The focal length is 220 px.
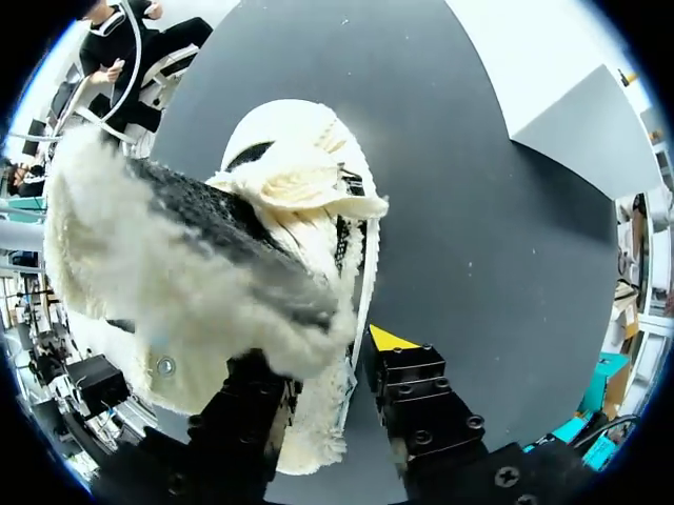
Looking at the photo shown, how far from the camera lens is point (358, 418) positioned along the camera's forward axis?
14.5 centimetres

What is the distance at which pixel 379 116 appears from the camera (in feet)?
0.50

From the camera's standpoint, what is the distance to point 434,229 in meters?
0.15

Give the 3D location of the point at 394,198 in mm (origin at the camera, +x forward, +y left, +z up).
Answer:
(149, -39, 36)

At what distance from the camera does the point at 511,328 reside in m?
0.14

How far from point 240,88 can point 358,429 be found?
1.088 feet

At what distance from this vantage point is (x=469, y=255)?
5.73 inches

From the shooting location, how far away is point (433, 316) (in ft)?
0.48

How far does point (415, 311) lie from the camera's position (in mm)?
147

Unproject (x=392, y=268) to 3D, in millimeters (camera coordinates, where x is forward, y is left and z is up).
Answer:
(148, -36, -13)

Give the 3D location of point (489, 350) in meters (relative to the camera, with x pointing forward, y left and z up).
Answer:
(0.141, -0.127, -0.085)

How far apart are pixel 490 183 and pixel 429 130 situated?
6.6 cm

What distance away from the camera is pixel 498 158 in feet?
0.48

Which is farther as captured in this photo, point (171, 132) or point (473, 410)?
point (171, 132)

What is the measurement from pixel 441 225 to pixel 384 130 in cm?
8.3

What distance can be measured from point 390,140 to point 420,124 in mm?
33

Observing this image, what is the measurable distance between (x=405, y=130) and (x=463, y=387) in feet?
0.72

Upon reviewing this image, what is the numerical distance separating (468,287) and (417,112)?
146 millimetres

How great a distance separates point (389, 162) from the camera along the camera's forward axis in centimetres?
15.0
